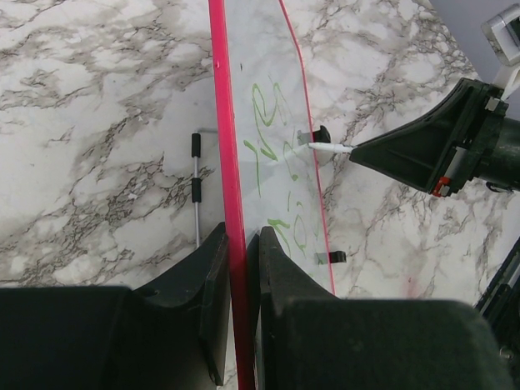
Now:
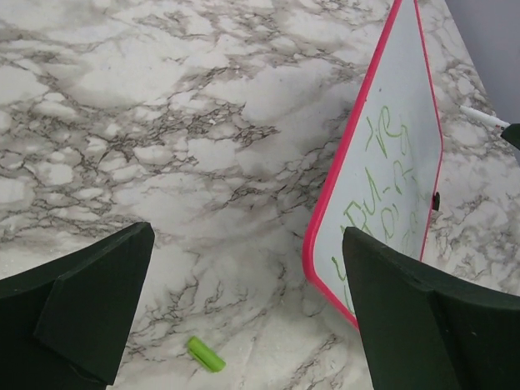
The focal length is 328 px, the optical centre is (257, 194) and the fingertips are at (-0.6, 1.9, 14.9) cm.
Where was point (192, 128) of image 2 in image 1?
[112, 216]
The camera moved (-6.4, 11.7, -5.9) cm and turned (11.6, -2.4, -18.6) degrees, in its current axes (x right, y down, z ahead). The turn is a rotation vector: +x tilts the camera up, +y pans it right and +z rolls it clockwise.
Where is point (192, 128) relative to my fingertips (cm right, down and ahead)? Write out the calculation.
In image 1: (112, 216)
Lens distortion: small
With the camera's turn undone = (112, 216) rotated by (-11.6, 2.4, 18.6) degrees = (115, 236)
Disparity in y = 236 − 128 = 108 px
Pixels from centre = 236 − 194 = 42 px
Depth = (focal length × move down − pixels from centre × move ahead) / disparity = (328 × 11.7 − 42 × (-5.9)) / 108 = (3837.6 − (-247.8)) / 108 = 4085.4 / 108 = 37.8 cm
Right of the camera = (x − centre x) × depth / focal length = (192 − 257) × 37.8 / 328 = -7.5 cm
Down from the camera = (y − centre y) × depth / focal length = (128 − 194) × 37.8 / 328 = -7.6 cm
From the fingertips = (right, down, depth) − fingertips = (-7.5, -7.6, 37.8) − (-0.6, 1.9, 14.9) = (-6.9, -9.5, 22.9) cm
Is that point where the fingertips would close? no
